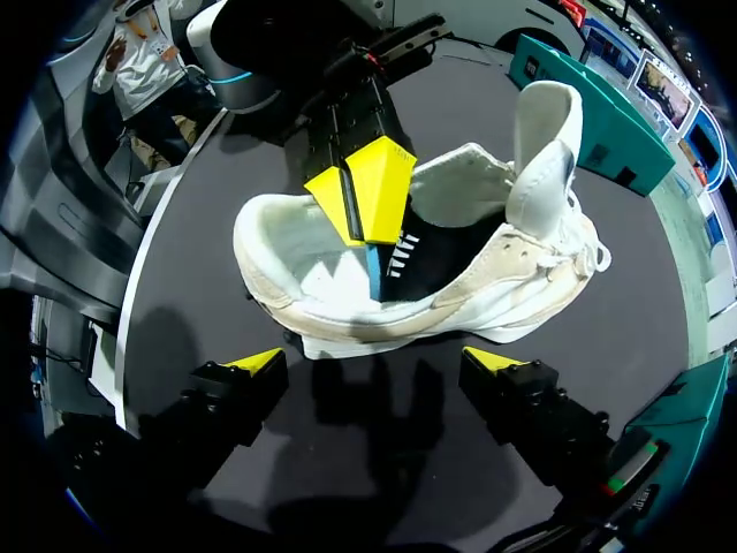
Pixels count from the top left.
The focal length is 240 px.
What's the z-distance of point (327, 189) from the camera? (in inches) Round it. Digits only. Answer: 4
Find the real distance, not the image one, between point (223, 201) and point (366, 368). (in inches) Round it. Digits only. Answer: 9
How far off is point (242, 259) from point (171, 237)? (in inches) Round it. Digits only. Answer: 10
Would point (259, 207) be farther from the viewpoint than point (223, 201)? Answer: No.
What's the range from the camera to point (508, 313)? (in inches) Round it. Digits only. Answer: 5
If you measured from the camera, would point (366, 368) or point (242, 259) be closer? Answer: point (242, 259)
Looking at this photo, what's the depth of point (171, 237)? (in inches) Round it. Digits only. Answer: 9
